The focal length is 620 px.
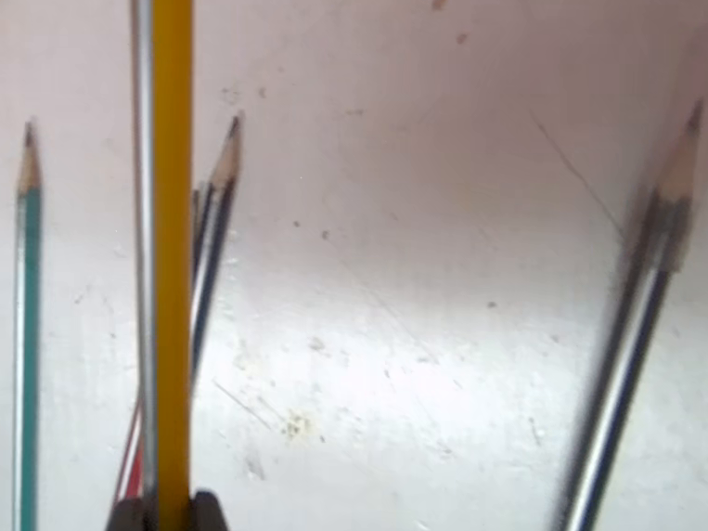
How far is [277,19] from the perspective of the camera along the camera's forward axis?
16.2 centimetres

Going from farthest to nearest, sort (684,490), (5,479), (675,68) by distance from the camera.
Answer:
(5,479), (684,490), (675,68)

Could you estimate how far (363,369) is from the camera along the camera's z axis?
7.13 inches

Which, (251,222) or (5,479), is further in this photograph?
(5,479)

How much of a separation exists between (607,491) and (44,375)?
0.159 meters

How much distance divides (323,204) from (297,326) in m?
0.033

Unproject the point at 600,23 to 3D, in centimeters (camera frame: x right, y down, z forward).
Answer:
(5.3, -5.2, 15.7)

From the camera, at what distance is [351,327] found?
17.9cm

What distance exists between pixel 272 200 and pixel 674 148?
0.301 feet

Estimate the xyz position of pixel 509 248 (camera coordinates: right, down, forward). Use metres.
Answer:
(0.035, -0.005, 0.170)

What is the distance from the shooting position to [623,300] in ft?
0.559

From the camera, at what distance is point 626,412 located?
0.176 meters

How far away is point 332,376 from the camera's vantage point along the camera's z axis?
0.599ft

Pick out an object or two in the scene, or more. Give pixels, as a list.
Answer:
- yellow pencil (171,149)

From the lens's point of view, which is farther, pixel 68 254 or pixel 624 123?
pixel 68 254

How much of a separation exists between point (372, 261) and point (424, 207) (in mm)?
19

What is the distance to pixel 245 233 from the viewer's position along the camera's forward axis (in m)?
0.176

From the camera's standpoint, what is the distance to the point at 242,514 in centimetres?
19.5
